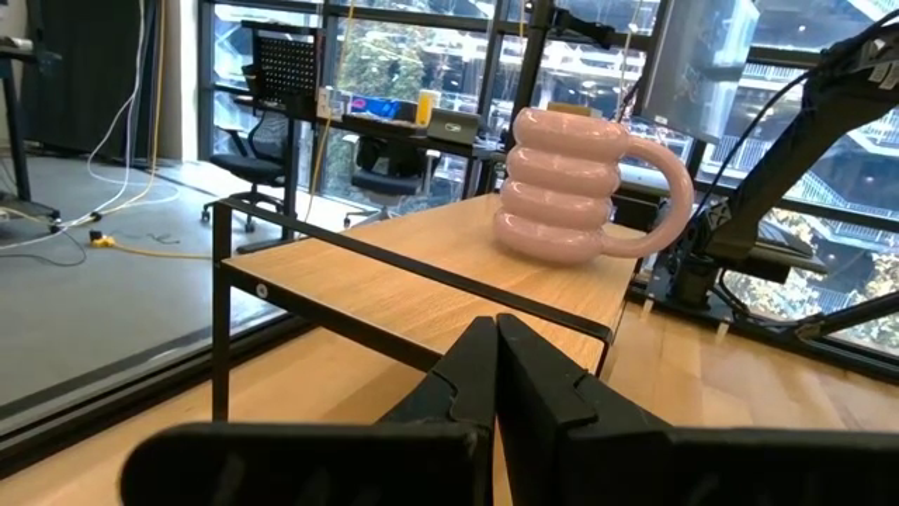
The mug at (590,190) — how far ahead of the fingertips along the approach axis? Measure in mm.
roughly 209 mm
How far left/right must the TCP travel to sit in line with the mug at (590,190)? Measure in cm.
right by 8.2 cm
